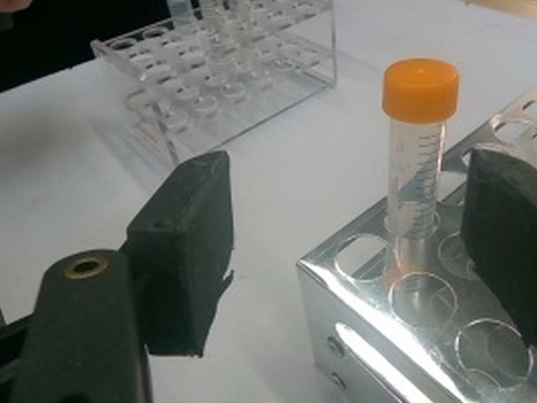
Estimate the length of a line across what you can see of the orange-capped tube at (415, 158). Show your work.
Physical span ≈ 6.5 cm
Edges: (407, 269), (423, 60)
Span in the image = √((423 − 407)² + (269 − 60)²) = 210 px
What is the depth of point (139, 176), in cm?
30.1
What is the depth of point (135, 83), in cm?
27.0
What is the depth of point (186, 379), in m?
0.193
